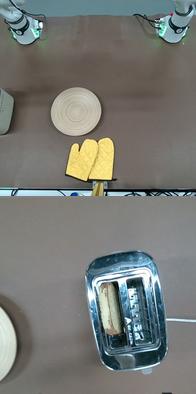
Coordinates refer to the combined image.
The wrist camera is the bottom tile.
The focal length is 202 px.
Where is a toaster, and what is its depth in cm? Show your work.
Pixel: (126, 309)
Edge pixels: (117, 252), (137, 369)
Size in the image = √((137 - 117)² + (369 - 252)²) = 119 px
Actual size ≈ 24.7 cm
Depth = focal length · actual size / size in the image = 202 · 24.7 / 119 = 41.9 cm
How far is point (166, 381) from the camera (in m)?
0.618
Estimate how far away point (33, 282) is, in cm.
59.8
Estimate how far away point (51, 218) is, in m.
0.573
